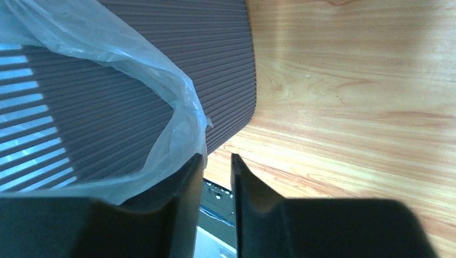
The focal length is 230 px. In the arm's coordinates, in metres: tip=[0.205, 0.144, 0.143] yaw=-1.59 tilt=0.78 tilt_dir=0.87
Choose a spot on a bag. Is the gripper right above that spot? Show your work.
Bag: at (73, 27)
Going straight down, the gripper lands at: (296, 107)
Offset right in the picture ≈ -0.051 m
Offset up in the picture ≈ 0.077 m
Picture right, in the arm's axes = (cos(yaw), sin(yaw)) = (cos(-1.59), sin(-1.59)) = (-0.019, -1.000)
Picture up, in the arm's axes = (-sin(yaw), cos(yaw)) = (1.000, -0.019)
Move = offset right × picture right + offset up × picture up = -0.051 × (-0.019, -1.000) + 0.077 × (1.000, -0.019) = (0.078, 0.050) m
Target = tip + move = (0.205, 0.144) + (0.078, 0.050) = (0.283, 0.194) m
Length of the move = √(0.078² + 0.050²) = 0.093 m
Lined up (within 0.02 m)? 0.093 ≥ 0.02, so no
